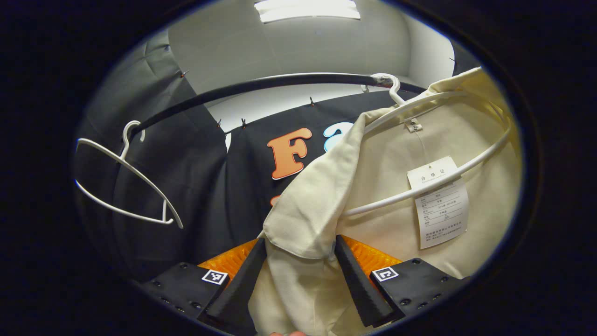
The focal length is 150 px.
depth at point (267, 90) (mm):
1778
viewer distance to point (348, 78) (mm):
159
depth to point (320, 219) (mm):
111
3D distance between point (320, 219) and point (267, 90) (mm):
2165
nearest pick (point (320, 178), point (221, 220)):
point (320, 178)
